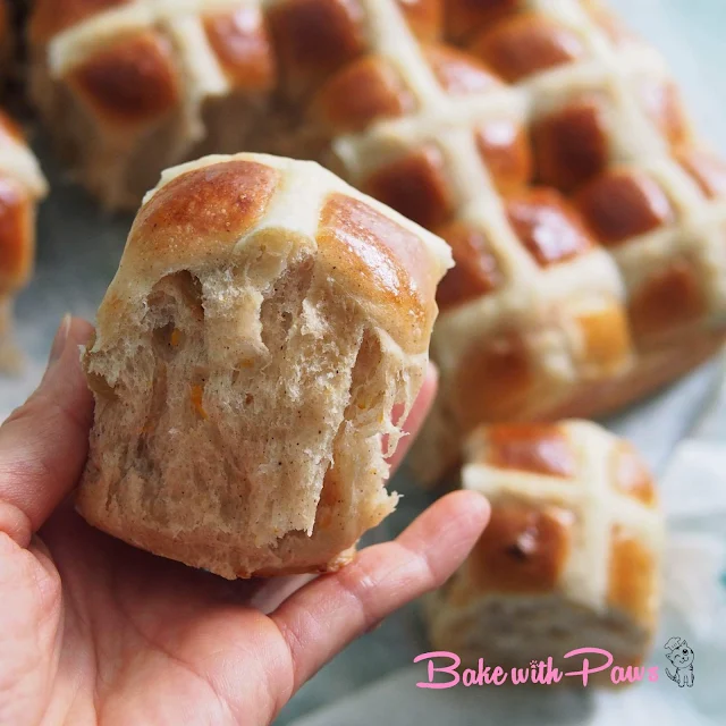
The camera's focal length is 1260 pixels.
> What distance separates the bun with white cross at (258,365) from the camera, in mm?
238
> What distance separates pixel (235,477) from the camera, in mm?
248
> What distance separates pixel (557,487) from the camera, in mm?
329
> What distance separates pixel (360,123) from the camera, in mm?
357
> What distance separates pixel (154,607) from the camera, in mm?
263
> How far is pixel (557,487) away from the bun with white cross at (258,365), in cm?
12.0
